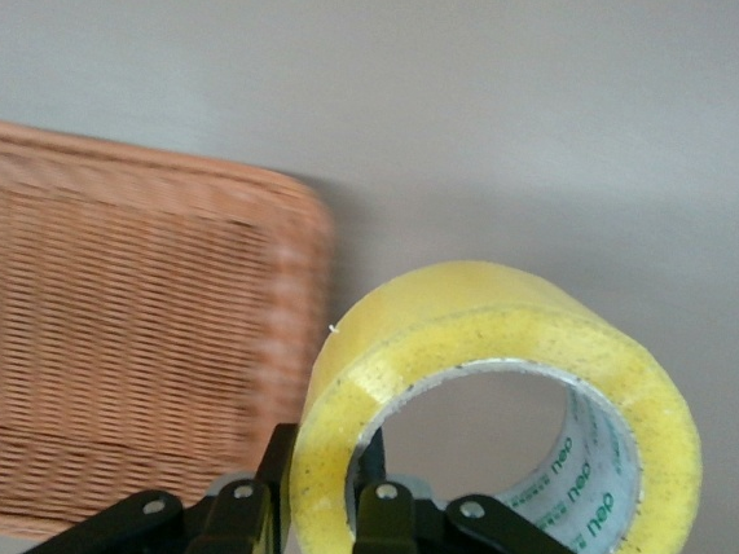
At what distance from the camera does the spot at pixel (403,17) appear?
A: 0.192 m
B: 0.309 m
B
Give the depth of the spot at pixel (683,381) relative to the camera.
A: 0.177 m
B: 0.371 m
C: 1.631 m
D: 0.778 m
B
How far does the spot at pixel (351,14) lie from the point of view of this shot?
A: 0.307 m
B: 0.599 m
A
